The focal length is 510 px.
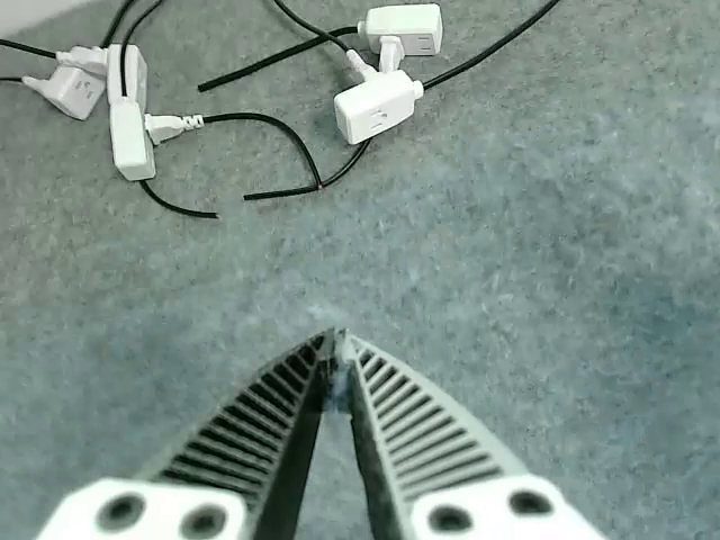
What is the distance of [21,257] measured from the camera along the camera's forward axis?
0.371m

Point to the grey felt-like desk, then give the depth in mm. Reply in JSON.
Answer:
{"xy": [585, 248], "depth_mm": 284}

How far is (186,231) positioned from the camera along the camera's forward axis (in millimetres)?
347

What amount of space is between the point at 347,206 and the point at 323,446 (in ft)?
0.477

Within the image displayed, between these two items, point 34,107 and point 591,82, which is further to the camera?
point 34,107

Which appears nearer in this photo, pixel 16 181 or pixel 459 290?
pixel 459 290

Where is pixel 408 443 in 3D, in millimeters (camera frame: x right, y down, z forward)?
(9, 30, 89)

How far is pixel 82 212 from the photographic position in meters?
0.372

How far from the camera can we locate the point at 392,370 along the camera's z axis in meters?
0.110

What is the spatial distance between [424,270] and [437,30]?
156mm

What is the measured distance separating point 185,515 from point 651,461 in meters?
0.246

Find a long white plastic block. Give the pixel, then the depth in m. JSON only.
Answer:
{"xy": [129, 119], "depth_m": 0.345}

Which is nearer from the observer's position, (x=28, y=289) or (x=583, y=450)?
(x=583, y=450)

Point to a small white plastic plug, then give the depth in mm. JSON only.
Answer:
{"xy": [70, 88], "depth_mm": 381}

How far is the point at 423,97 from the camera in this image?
0.339m

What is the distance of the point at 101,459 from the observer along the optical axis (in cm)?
30.7

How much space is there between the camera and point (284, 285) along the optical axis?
0.317 metres

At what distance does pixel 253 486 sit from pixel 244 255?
26.0 cm

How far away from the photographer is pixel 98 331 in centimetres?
33.7

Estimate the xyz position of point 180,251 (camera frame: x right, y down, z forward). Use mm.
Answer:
(-120, -13, 343)
